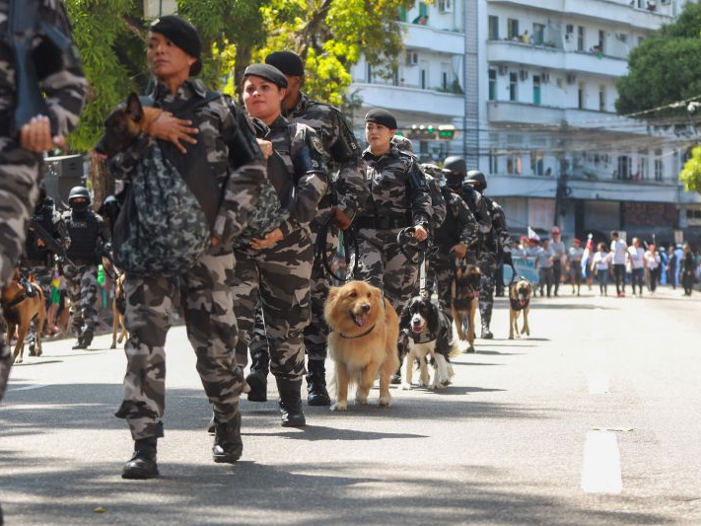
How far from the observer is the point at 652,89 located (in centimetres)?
7885

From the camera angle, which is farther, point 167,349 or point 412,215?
point 167,349

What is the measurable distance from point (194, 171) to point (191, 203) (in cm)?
19

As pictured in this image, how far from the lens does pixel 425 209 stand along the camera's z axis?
1177cm

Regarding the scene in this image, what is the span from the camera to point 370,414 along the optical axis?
32.5ft

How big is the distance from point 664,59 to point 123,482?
238ft

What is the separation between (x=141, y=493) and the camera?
20.5 feet

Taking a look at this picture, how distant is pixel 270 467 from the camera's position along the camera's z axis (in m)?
7.17

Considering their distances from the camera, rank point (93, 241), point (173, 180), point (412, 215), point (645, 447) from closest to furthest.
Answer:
point (173, 180)
point (645, 447)
point (412, 215)
point (93, 241)

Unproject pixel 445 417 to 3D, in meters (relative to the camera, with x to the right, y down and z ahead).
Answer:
(0.60, 0.97, 9.86)

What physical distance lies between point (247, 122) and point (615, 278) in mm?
42132

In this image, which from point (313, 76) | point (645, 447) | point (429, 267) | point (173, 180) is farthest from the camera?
point (313, 76)

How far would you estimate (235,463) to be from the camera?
7.25 metres

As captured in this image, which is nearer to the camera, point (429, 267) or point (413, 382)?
point (413, 382)

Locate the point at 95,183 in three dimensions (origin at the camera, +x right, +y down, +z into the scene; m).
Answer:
(-4.87, -1.52, 29.85)

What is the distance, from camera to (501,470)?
23.6 feet

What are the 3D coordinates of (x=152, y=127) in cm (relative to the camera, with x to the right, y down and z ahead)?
(-82, -56, 647)

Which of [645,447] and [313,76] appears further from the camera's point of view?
[313,76]

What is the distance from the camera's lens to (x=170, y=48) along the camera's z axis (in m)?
6.70

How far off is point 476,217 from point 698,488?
11.0 meters

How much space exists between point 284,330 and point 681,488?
2849 mm

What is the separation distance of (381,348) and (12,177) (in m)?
5.25

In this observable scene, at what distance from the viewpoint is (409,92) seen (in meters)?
74.2
